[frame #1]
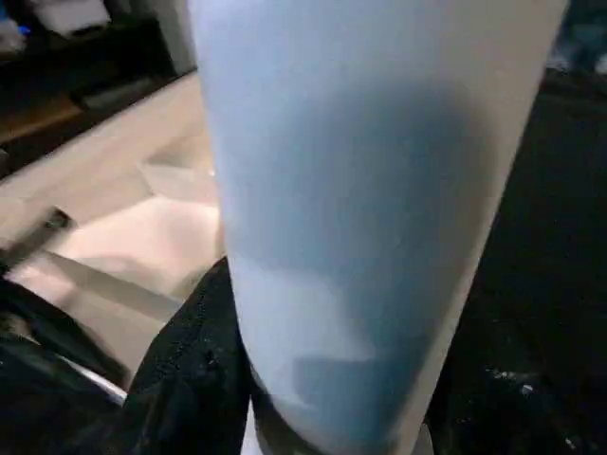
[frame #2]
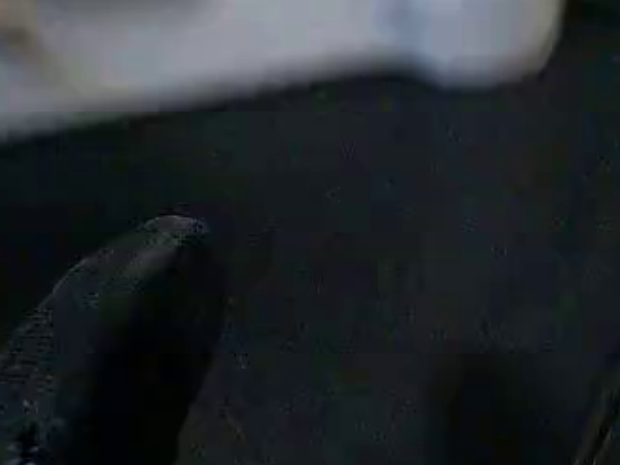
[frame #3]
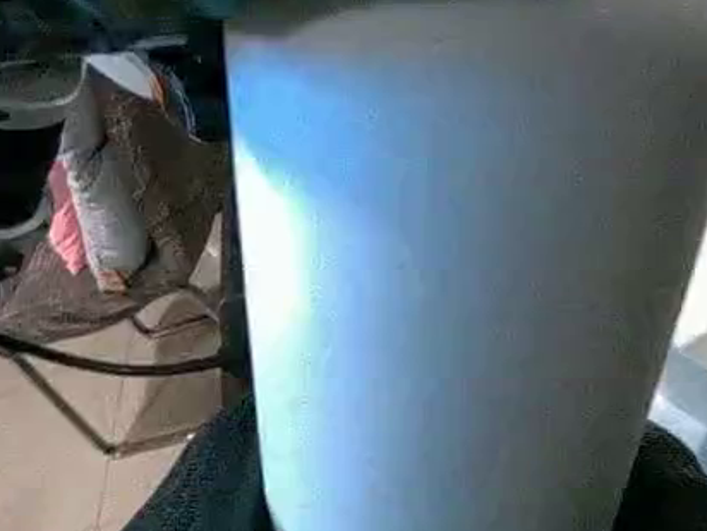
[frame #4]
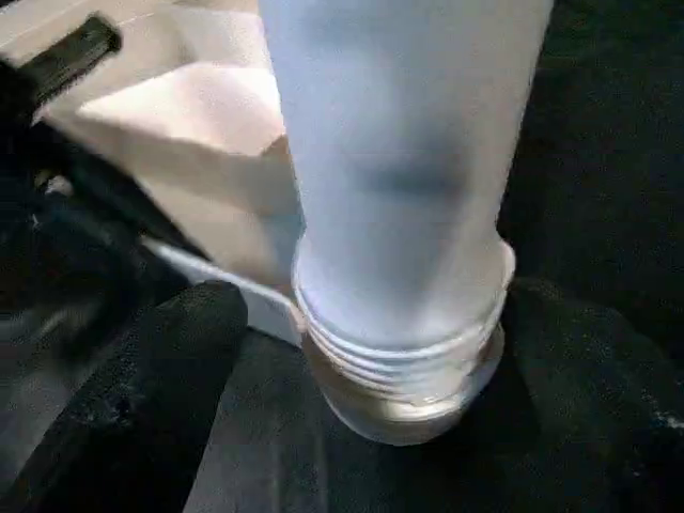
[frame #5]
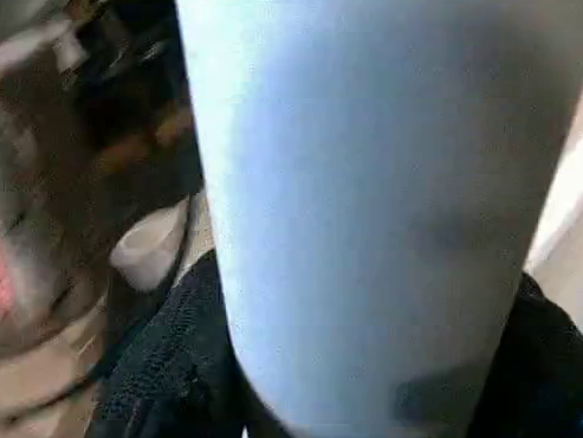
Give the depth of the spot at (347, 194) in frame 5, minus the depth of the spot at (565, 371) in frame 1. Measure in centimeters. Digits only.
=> -15.6
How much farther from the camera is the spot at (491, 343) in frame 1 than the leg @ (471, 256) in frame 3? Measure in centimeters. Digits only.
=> 2.1
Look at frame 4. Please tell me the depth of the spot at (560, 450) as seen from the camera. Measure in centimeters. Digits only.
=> 14.4
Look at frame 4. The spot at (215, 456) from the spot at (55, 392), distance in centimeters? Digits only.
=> 7.1
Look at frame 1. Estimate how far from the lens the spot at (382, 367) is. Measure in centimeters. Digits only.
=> 6.5
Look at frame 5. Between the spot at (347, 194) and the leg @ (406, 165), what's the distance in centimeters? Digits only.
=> 0.7
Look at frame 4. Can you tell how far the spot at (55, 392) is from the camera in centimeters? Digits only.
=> 16.3
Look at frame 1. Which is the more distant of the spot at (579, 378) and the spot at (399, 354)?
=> spot at (579, 378)
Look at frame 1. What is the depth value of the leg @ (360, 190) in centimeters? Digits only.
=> 4.8
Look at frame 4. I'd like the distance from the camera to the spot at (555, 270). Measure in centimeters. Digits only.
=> 19.6
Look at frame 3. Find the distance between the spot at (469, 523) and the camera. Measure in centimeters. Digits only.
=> 6.0
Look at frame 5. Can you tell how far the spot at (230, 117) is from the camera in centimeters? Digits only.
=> 5.0
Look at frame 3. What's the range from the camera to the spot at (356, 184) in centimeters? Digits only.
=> 4.9
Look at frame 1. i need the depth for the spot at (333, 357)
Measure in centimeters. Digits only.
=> 6.4
